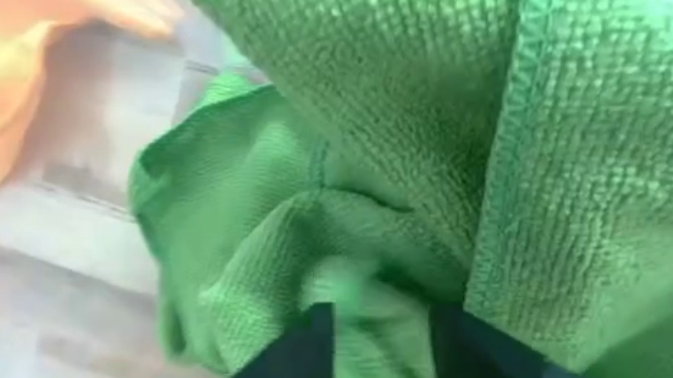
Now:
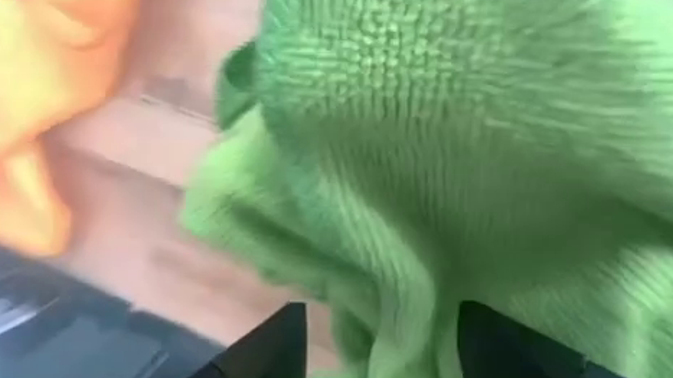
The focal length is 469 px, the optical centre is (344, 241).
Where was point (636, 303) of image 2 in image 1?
hidden
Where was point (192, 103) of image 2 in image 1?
[96, 190]
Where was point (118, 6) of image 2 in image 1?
[21, 99]
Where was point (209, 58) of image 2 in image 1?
[116, 149]
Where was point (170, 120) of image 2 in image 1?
[71, 206]
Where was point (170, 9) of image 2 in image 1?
[76, 104]
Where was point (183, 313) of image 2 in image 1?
out of view
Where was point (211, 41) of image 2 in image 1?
[116, 134]
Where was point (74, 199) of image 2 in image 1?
out of view
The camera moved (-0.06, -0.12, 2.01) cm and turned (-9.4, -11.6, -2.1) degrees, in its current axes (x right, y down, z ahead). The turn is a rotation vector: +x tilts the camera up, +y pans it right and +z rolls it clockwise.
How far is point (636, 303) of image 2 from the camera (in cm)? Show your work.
In image 1: hidden, so can't triangulate
Estimated depth ≈ 11.0 cm
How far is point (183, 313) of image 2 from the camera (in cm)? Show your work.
In image 1: out of view, so can't triangulate
Estimated depth ≈ 29.9 cm
